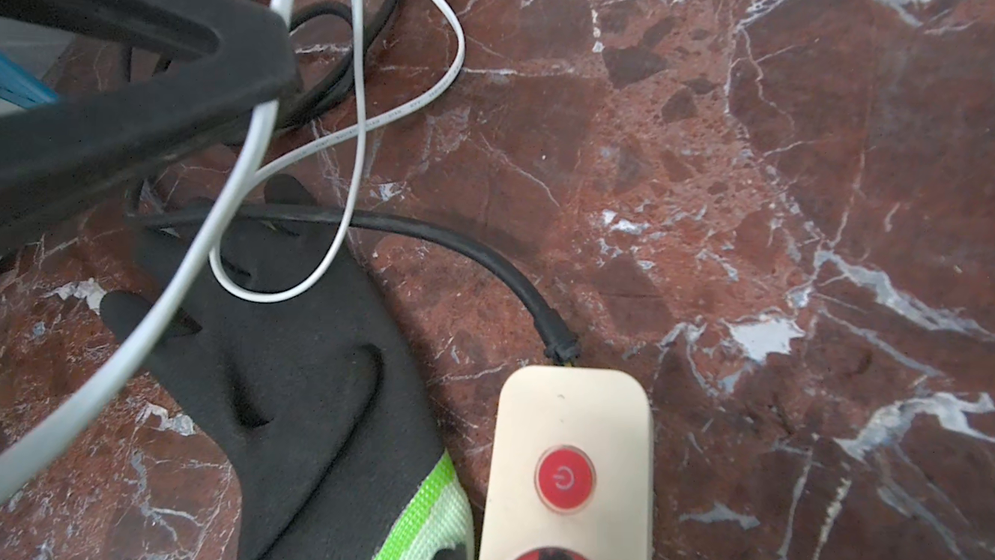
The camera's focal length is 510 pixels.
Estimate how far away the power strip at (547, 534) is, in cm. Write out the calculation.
Real size: about 4.7 cm
Edge pixels: (482, 533), (652, 537)
Size in the image = sqrt((652 - 482)^2 + (537 - 533)^2) = 170 px
Depth = focal length * real size / size in the image = 510 * 4.7 / 170 = 14.1 cm
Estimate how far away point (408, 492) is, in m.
0.171
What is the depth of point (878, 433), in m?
0.151
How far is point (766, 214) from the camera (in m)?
0.187
